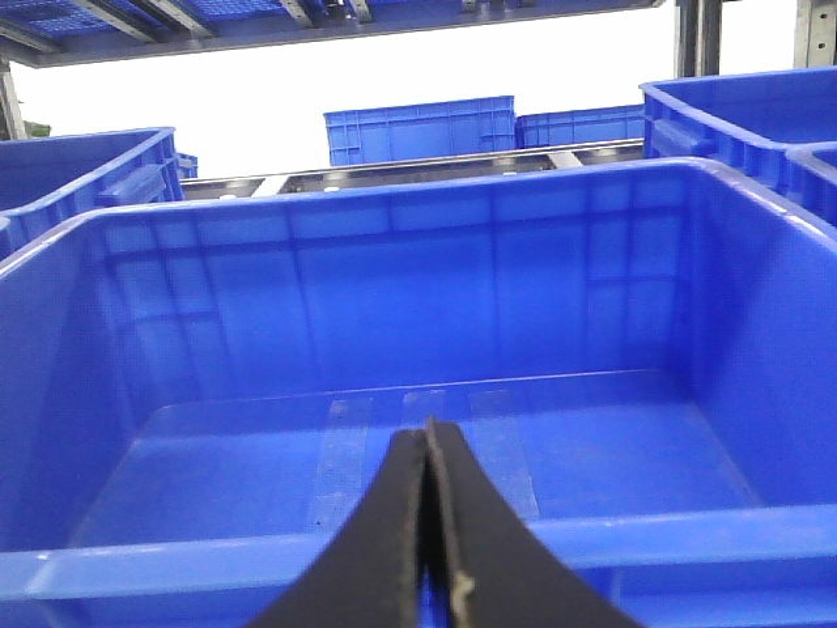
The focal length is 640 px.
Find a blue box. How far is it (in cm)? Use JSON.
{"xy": [458, 127], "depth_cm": 147.0}
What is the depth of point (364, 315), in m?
0.471
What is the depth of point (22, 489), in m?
0.347
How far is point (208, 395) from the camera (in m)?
0.502
